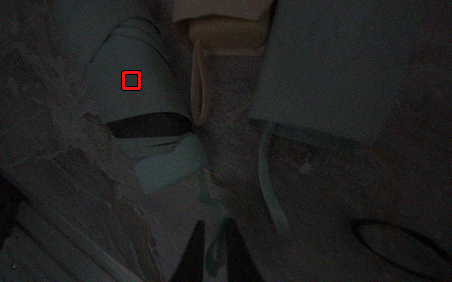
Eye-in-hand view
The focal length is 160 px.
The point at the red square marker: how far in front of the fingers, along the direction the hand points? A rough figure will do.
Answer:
4 centimetres from the fingertips.
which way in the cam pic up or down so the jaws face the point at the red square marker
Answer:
Up in the wrist-cam view.
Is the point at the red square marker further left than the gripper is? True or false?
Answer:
True.
